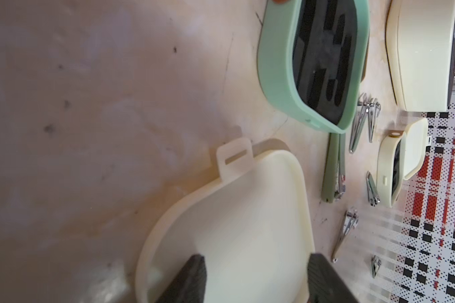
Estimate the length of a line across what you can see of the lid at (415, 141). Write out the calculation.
Physical size ≈ 11.3 cm
Edge pixels: (414, 174), (416, 120)
Size in pixels = √((416 - 414)² + (174 - 120)²) = 54 px
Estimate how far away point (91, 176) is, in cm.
6.9
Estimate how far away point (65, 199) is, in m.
0.065
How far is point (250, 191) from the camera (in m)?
0.125
